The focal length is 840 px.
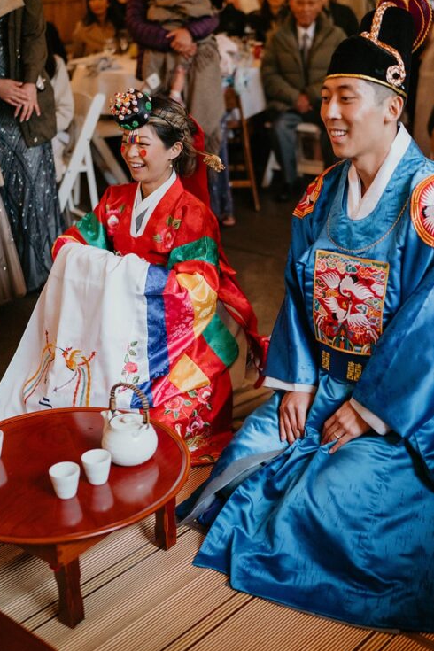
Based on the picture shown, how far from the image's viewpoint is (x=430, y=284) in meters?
1.83

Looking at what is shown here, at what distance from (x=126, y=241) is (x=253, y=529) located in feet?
3.18

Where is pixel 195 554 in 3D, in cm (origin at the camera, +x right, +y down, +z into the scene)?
(-5, 54, 201)

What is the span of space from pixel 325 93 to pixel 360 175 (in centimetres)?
22

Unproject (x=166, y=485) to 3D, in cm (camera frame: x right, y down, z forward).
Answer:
(-10, 33, 173)

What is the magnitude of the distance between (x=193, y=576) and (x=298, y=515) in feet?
0.93

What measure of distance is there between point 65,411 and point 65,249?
576 millimetres

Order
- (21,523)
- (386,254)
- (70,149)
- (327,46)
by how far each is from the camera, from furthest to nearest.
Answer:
(327,46) → (70,149) → (386,254) → (21,523)

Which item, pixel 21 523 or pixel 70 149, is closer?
pixel 21 523

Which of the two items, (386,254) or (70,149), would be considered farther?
(70,149)

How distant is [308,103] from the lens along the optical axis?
208 inches

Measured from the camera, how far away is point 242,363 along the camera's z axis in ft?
8.56

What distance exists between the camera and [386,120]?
6.13 feet

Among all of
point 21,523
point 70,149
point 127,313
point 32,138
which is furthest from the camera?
point 70,149

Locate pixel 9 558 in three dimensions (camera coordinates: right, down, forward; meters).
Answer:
(-0.50, 0.56, 2.04)

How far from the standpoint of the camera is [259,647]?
172cm

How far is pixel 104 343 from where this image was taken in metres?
2.34

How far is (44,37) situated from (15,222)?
2.68 ft

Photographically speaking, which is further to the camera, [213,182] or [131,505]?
[213,182]

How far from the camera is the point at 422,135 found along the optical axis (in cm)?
602

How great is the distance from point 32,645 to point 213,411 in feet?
4.06

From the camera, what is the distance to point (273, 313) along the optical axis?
11.4 ft

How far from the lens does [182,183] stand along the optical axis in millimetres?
2555
